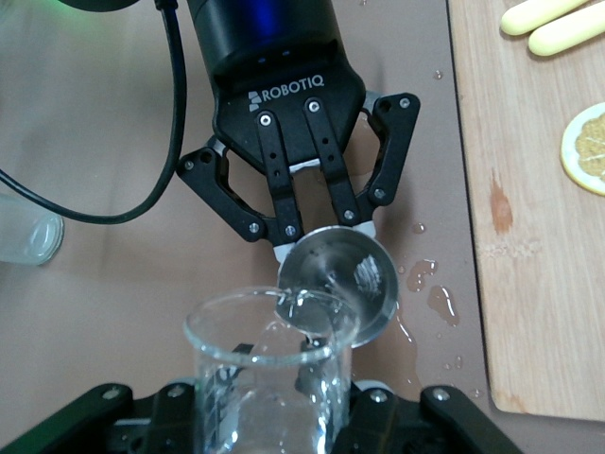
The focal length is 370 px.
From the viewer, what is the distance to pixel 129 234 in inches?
15.17

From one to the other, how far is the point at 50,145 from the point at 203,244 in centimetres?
31.2

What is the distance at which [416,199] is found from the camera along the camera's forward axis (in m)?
0.272

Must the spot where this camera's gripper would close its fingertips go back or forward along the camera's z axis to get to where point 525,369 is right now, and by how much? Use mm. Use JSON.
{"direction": "forward", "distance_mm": 42}

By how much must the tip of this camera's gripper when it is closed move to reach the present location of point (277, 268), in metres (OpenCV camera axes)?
(-0.012, -0.027, 0.142)

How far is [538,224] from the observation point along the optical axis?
0.220 m

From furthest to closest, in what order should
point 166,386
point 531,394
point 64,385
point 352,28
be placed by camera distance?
point 64,385, point 352,28, point 531,394, point 166,386

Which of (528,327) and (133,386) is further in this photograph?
(133,386)

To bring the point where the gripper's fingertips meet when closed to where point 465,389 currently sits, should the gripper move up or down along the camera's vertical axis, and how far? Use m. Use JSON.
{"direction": "down", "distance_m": 0.042}

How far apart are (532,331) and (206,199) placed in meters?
0.197

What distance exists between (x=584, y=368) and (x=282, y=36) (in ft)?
0.754

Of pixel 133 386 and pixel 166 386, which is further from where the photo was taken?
pixel 133 386

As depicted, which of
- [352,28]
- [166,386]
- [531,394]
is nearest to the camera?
[166,386]

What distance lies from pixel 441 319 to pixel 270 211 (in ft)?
0.533

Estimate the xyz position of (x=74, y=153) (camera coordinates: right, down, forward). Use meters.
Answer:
(-0.292, -0.095, 0.460)

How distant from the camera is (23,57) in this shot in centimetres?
57.6

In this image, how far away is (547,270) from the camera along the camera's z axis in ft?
0.698

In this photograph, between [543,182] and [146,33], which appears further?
[146,33]

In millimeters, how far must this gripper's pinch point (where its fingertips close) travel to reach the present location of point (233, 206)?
77

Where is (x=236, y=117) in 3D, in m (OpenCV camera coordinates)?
(-0.034, -0.055, 0.183)

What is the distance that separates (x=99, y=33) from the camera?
50.5 cm

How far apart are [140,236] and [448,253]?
11.73 inches

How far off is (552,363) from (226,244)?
0.254 meters

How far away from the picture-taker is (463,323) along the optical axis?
240 millimetres

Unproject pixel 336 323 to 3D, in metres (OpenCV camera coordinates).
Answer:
(0.012, 0.035, 0.135)

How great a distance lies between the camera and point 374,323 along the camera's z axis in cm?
15.6

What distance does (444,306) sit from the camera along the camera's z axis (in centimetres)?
24.7
